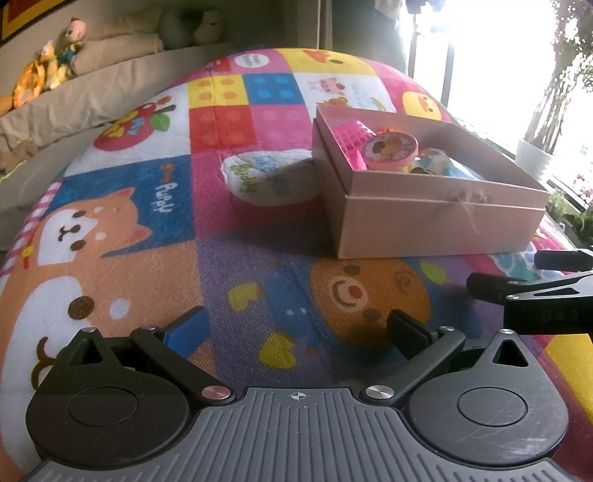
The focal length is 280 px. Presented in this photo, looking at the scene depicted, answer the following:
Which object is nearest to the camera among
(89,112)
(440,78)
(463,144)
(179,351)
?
(179,351)

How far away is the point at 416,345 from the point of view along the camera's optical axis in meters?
0.10

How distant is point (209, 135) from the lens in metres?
0.36

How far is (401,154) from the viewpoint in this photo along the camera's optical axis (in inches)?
8.91

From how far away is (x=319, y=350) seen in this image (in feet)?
0.46

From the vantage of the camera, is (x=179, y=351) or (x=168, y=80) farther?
(x=168, y=80)

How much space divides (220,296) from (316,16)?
0.89 metres

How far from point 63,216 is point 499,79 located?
2795 millimetres

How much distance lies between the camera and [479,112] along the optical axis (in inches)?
77.73

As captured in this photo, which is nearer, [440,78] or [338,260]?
[338,260]

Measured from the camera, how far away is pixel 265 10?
2.917 ft

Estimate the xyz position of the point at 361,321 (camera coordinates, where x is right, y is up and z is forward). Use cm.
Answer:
(3.7, -4.4, 15.4)

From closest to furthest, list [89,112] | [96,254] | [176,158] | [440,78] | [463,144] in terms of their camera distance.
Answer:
[96,254]
[463,144]
[176,158]
[89,112]
[440,78]

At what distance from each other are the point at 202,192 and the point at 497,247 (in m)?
0.28

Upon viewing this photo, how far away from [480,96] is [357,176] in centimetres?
274.6

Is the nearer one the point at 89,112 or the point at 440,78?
the point at 89,112

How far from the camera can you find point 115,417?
0.04 metres

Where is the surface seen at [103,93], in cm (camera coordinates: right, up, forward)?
(-83.9, 65.5, 83.9)

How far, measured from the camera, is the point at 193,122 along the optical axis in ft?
1.19

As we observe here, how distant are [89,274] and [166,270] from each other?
0.07 meters

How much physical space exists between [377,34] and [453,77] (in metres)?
1.61

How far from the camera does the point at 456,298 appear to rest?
0.17m

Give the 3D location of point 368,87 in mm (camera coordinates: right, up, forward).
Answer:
(143, 322, 487)
